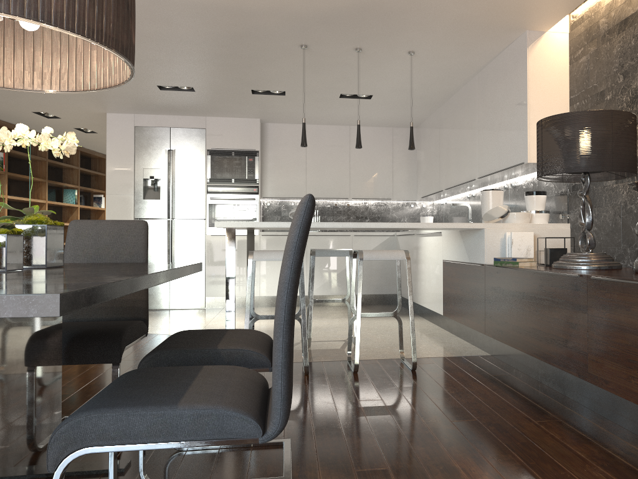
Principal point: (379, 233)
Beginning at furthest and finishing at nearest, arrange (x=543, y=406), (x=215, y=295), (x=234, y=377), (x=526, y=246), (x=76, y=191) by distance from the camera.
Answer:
(x=76, y=191)
(x=215, y=295)
(x=526, y=246)
(x=543, y=406)
(x=234, y=377)

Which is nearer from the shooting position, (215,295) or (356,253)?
(356,253)

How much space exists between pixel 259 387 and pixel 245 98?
5306 millimetres

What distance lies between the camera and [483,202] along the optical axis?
4.52 m

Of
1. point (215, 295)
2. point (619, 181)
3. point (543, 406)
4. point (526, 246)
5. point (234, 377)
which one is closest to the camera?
point (234, 377)

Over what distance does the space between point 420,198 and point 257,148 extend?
2.31 meters

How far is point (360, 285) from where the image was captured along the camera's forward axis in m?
3.57

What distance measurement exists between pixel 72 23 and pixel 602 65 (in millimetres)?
3431

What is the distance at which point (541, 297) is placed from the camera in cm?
324

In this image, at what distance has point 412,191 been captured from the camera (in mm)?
7848

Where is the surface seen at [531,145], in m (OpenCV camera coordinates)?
(1.18, -0.68, 4.25)

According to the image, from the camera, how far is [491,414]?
8.90ft

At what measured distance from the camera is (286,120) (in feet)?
24.1

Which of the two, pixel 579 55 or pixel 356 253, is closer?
pixel 356 253

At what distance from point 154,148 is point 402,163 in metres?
3.32

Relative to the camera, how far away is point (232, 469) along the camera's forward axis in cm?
205

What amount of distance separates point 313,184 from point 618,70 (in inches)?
185

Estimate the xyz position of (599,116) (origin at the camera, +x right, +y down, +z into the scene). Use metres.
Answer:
(1.28, -0.68, 3.18)

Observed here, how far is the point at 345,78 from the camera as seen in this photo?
5516 mm

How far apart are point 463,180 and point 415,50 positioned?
62.9 inches

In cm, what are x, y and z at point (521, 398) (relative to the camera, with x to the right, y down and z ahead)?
(77, 90, 298)

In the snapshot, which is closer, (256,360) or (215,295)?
(256,360)

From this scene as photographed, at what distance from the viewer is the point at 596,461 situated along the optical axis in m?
2.12
